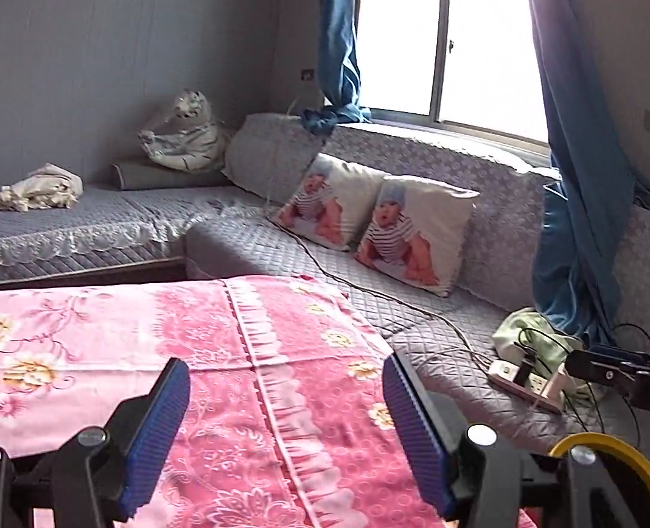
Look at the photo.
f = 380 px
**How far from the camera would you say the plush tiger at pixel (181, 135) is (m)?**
2.09 metres

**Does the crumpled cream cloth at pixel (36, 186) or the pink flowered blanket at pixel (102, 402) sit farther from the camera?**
the crumpled cream cloth

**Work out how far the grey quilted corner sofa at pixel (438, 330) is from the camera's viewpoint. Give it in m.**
0.95 metres

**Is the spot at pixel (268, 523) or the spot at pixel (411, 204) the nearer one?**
the spot at pixel (268, 523)

